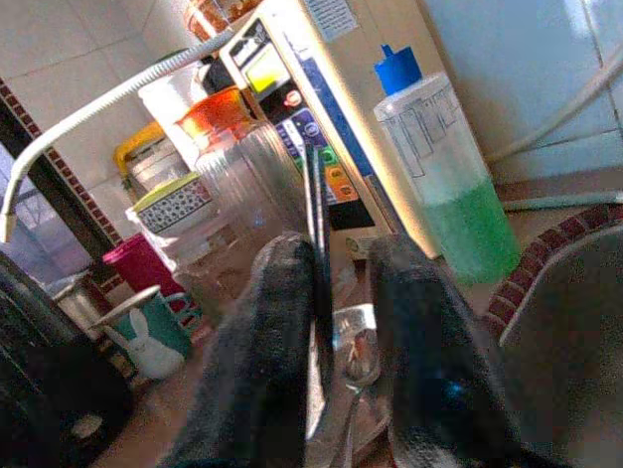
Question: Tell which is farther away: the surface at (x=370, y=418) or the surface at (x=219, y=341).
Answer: The surface at (x=370, y=418)

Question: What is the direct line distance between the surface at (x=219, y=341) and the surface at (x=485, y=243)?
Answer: 30.2 cm

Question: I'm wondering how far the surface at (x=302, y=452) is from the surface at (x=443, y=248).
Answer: 30.4 cm

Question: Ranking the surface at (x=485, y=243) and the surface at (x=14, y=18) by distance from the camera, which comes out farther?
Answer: The surface at (x=14, y=18)

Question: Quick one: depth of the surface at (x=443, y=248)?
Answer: 34.4 cm

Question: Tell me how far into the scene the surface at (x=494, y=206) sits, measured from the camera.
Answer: 31.7 cm

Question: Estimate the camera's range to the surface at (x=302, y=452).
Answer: 6.4 cm

